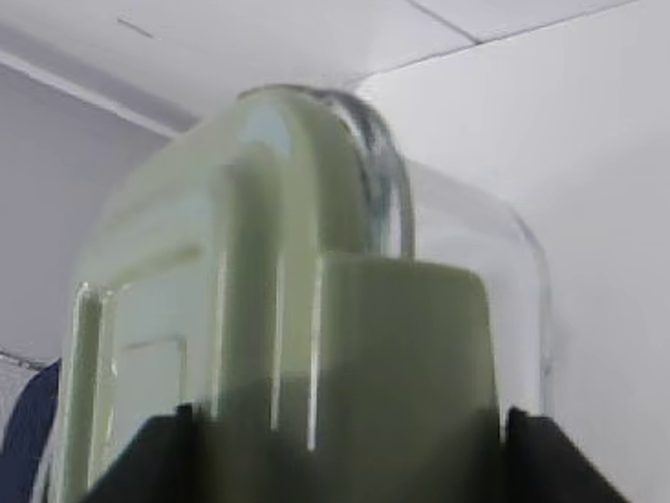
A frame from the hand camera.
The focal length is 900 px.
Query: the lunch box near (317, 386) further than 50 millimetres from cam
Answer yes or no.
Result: yes
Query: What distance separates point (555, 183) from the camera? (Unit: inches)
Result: Its depth is about 21.3 inches.
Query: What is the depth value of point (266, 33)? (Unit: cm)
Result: 87.4 centimetres from the camera.
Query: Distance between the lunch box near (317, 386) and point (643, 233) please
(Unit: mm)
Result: It comes to 391 millimetres.
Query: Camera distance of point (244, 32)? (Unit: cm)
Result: About 89.4 centimetres.
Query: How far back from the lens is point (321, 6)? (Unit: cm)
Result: Maybe 75.8 centimetres.
